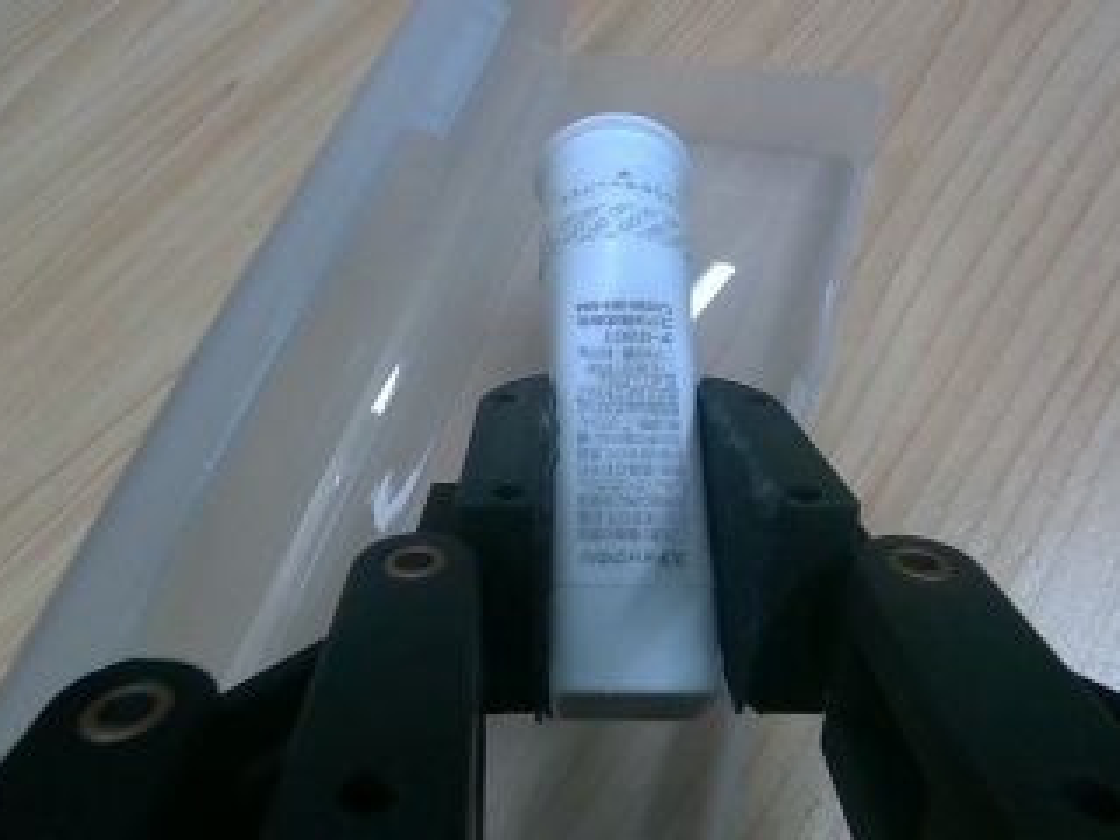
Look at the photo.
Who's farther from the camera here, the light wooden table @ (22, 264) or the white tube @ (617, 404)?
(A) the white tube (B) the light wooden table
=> B
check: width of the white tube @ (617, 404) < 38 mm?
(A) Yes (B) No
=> A
